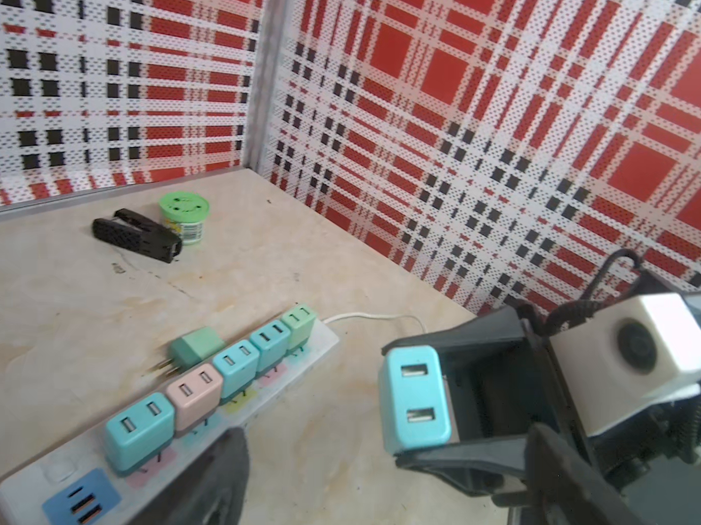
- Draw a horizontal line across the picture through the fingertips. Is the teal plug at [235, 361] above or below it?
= above
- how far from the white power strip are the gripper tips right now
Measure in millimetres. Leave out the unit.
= 312
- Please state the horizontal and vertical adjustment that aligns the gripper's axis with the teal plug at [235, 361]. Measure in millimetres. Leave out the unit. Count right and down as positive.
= [-141, 145]
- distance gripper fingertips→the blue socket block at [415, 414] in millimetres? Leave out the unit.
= 60
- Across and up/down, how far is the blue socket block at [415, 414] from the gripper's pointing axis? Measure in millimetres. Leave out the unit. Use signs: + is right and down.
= [14, 40]
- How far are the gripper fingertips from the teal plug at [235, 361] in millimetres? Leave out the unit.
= 275
